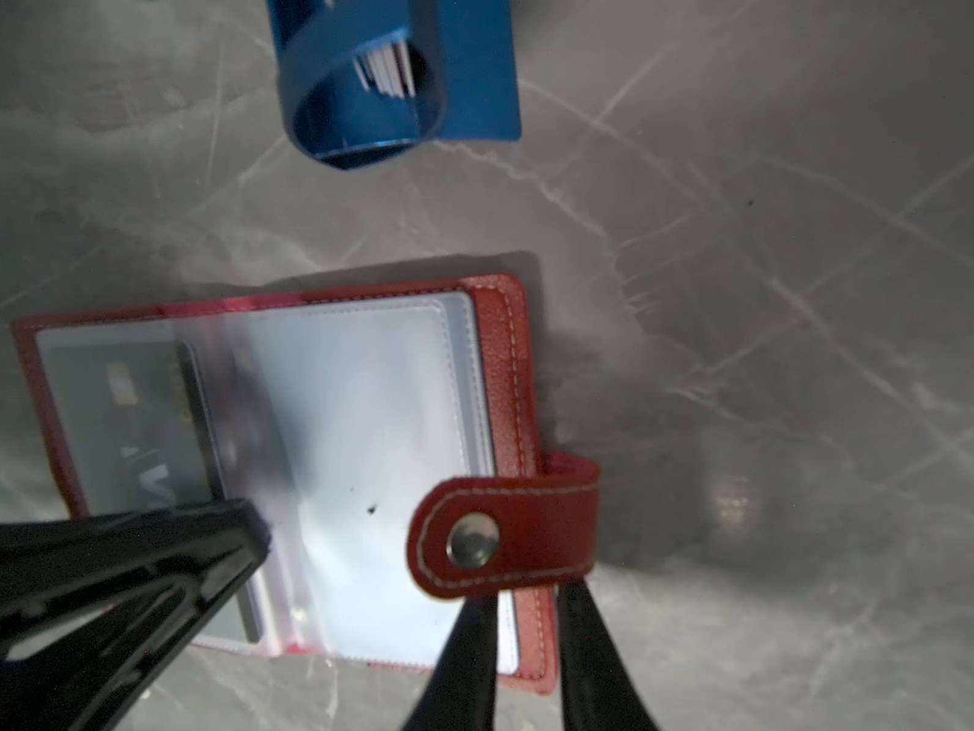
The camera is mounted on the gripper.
is the blue card rack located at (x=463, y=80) left of the jaws
True or false?
True

Vertical offset of the blue card rack w.r.t. gripper axis, gripper frame.
9.7 centimetres up in the tool frame.

Tell me how far into the scene the blue card rack sits, measured from the camera.
Approximately 8.0 centimetres.

